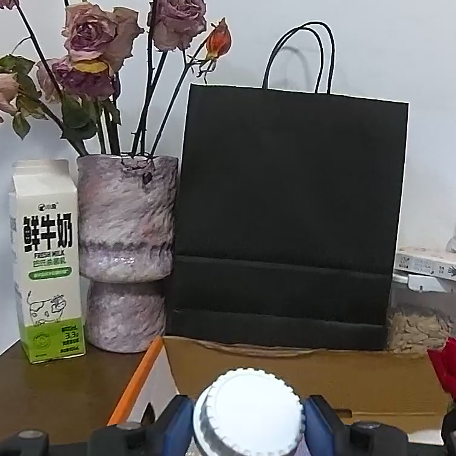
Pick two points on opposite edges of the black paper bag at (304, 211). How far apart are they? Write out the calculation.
Real size ≈ 25.3 cm
Endpoints: (177, 198), (397, 222)
Size in pixels = √((397 − 177)² + (222 − 198)²) = 221 px
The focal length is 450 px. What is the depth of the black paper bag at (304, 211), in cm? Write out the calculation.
Distance from the camera = focal length × real size / size in pixels = 450 × 25.3 / 221 = 51.5 cm
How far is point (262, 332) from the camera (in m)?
0.535
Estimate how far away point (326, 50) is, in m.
0.549
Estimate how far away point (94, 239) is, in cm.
49.4
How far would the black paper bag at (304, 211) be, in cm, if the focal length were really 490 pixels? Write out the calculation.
Distance from the camera = focal length × real size / size in pixels = 490 × 25.3 / 221 = 56.1 cm
